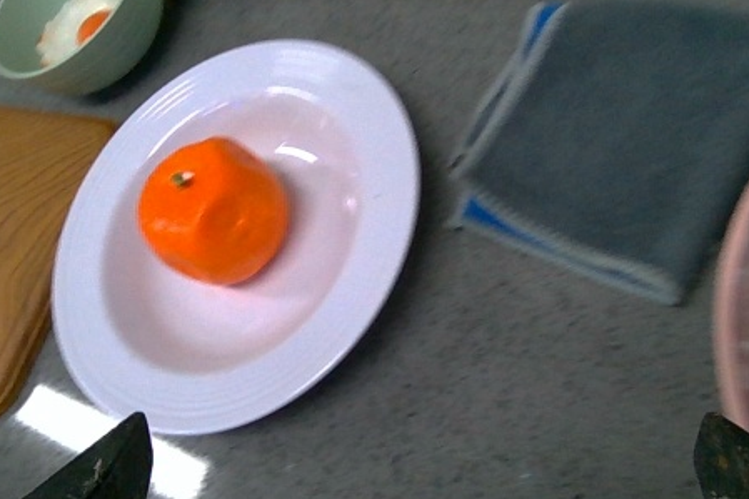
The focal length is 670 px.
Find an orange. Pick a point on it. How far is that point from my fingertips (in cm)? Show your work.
Where the fingertips would meet: pixel (408, 431), depth ≈ 10.0 cm
Orange: pixel (212, 211), depth ≈ 32.1 cm
Ahead = object depth - fingertip depth = 32.1 - 10.0 = 22.1 cm
Right of the fingertips ≈ -7.7 cm
Down from the fingertips ≈ -5.7 cm
Straight-line distance = √(ahead² + right² + down²) = √(22.1² + (-7.7)² + (-5.7)²) = 24.1 cm
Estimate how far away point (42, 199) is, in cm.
44.5
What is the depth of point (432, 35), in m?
0.381
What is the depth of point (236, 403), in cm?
30.2
